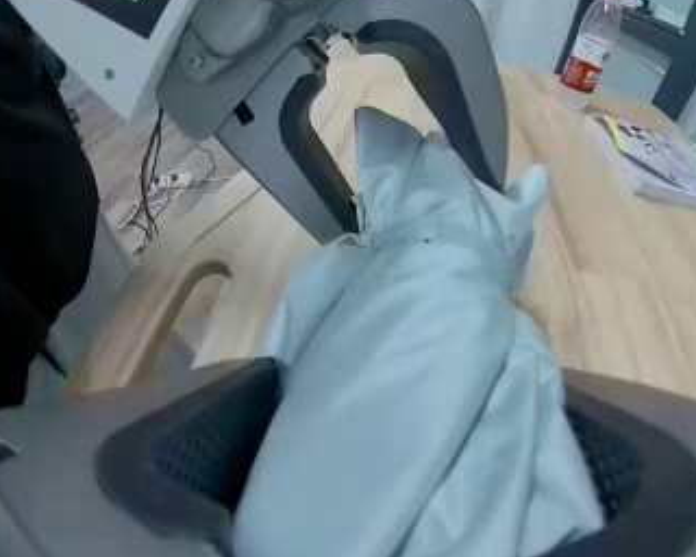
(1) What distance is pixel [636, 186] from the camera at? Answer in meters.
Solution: 0.27
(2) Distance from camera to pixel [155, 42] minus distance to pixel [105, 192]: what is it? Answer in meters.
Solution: -1.18
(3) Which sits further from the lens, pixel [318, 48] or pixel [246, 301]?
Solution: pixel [246, 301]
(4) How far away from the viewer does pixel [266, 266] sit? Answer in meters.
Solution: 0.22
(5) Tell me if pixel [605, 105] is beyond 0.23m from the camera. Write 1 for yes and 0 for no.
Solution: 1
